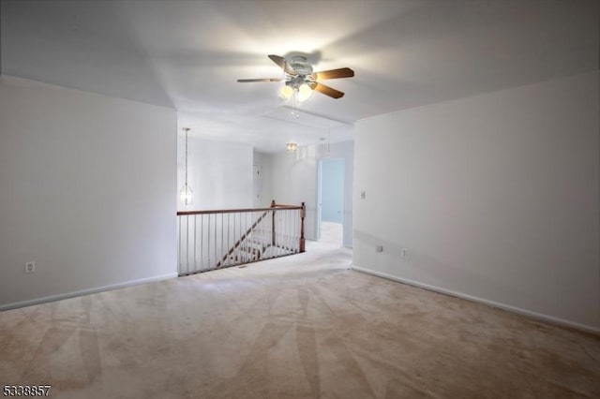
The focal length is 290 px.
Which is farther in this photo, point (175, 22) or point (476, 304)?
point (476, 304)

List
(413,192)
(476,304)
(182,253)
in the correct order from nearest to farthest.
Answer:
(476,304) → (413,192) → (182,253)

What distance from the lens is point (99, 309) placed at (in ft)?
9.93

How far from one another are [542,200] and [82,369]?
4289mm

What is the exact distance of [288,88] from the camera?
8.54 ft

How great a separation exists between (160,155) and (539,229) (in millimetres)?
4602

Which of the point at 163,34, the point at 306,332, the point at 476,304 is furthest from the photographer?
the point at 476,304

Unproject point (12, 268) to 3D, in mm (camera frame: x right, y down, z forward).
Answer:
(-2972, 713, 3020)

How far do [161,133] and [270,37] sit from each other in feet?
8.23

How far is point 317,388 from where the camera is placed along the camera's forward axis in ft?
6.20

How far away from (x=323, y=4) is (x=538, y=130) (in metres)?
2.64

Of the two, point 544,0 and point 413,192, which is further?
point 413,192

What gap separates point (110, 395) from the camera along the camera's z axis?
1.80 m

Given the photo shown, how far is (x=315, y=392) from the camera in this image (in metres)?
1.85

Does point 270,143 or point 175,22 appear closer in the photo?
point 175,22

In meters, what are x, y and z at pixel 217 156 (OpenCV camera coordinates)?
(-2.05, -1.07, 7.31)

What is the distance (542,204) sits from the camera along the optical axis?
9.83ft

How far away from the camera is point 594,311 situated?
271 cm

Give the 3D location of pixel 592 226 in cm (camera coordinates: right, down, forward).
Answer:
(274, 25, 273)

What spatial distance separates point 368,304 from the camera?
3.28 m

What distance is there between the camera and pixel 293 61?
2.48m

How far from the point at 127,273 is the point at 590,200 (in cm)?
514

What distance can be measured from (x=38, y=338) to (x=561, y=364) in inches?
163
